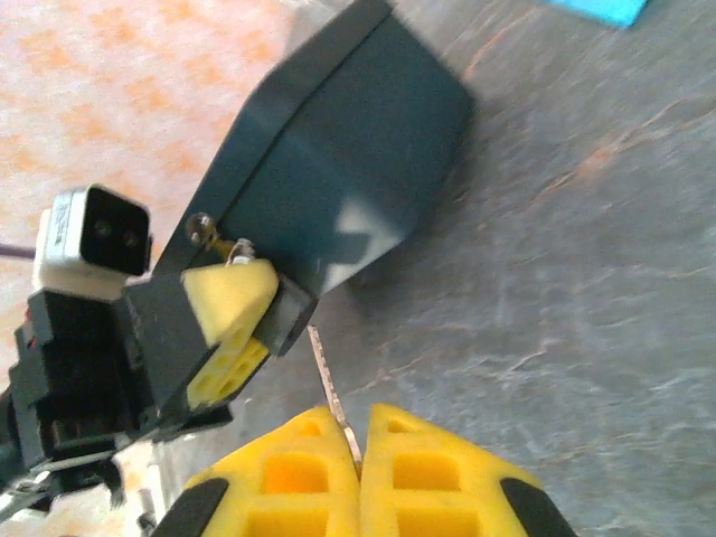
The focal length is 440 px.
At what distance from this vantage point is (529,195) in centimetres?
19.0

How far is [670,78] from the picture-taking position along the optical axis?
0.15 meters

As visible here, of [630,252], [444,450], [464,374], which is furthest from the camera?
[464,374]

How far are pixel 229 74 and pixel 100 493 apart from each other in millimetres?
670

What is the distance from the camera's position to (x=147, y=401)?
184mm

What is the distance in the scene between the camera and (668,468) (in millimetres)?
123

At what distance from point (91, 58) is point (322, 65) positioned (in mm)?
592

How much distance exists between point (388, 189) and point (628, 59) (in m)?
0.10

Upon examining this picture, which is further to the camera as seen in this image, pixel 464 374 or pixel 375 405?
pixel 464 374

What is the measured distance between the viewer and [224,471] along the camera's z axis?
2.57 inches

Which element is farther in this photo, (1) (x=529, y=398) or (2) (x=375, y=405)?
(1) (x=529, y=398)

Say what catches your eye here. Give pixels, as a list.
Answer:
- key (326, 371)

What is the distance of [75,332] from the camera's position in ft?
0.59

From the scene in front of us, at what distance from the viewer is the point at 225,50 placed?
67.7 cm

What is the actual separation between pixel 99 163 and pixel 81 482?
53.1cm

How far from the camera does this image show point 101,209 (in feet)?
0.71

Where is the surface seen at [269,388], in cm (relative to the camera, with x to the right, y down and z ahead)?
(-7.9, 10.5, 37.1)

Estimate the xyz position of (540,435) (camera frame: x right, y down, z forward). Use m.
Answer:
(0.065, 0.062, 0.157)
